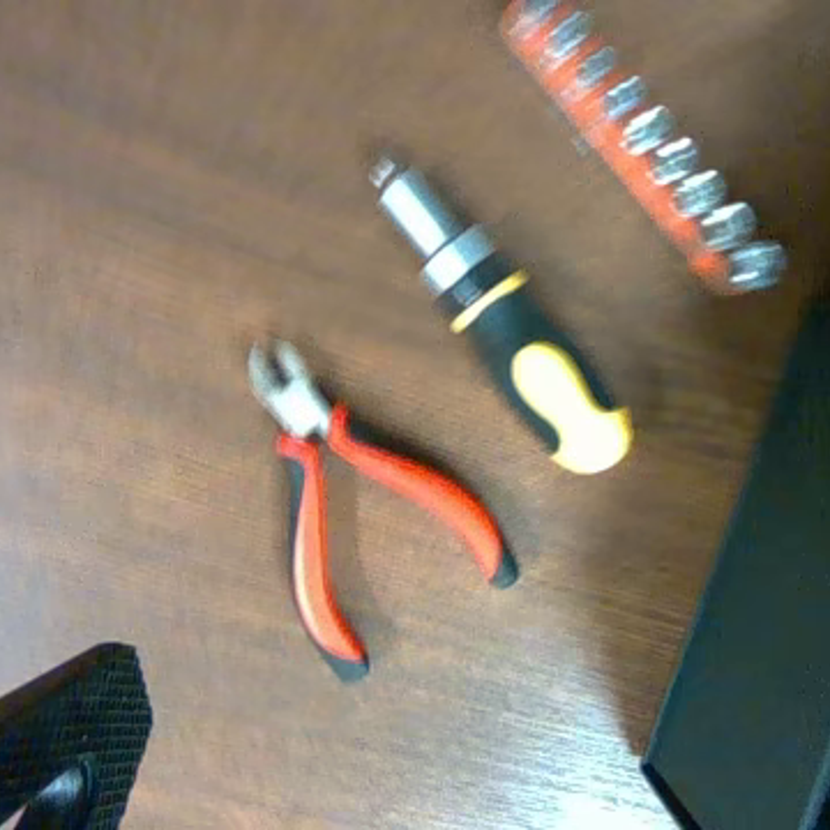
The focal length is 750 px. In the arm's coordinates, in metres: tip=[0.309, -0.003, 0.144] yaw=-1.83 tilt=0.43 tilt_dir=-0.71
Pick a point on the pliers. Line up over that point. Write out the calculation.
Pliers: pixel (312, 538)
Going straight down, the gripper lands at: (410, 492)
Gap right in the picture ~ -0.031 m
Gap up in the picture ~ -0.013 m
Picture right, in the arm's axes = (cos(yaw), sin(yaw)) = (cos(-1.83), sin(-1.83)) = (-0.256, -0.967)
Picture up, in the arm's axes = (-sin(yaw), cos(yaw)) = (0.967, -0.256)
Move = gap right * picture right + gap up * picture up = -0.031 * (-0.256, -0.967) + (-0.013) * (0.967, -0.256) = (-0.005, 0.033) m
Goal = tip + move = (0.309, -0.003) + (-0.005, 0.033) = (0.304, 0.030) m
Length of the move = sqrt((-0.005)**2 + 0.033**2) = 0.033 m
Lined up already (within 0.02 m)? 0.033 >= 0.02, so no
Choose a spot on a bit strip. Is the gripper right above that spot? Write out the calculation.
Bit strip: pixel (646, 144)
Going straight down, the gripper lands at: (410, 492)
Gap right in the picture ~ 0.074 m
Gap up in the picture ~ 0.112 m
Picture right, in the arm's axes = (cos(yaw), sin(yaw)) = (cos(-1.83), sin(-1.83)) = (-0.256, -0.967)
Picture up, in the arm's axes = (-sin(yaw), cos(yaw)) = (0.967, -0.256)
Move = gap right * picture right + gap up * picture up = 0.074 * (-0.256, -0.967) + 0.112 * (0.967, -0.256) = (0.089, -0.100) m
Goal = tip + move = (0.309, -0.003) + (0.089, -0.100) = (0.398, -0.103) m
Length of the move = sqrt(0.089**2 + (-0.100)**2) = 0.134 m
Lined up (within 0.02 m)? 0.134 >= 0.02, so no
